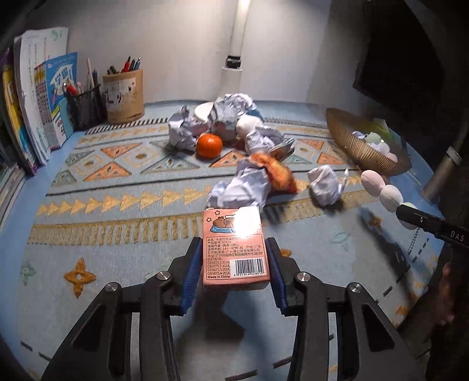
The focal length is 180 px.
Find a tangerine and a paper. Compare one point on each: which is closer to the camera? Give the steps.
Tangerine: pixel (209, 143), depth ≈ 25.2 cm
Paper: pixel (324, 184), depth ≈ 22.2 cm
Depths: 22.2 < 25.2
Closer to the camera: paper
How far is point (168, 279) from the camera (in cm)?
7.1
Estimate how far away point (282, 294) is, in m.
0.068
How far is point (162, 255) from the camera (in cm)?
15.6
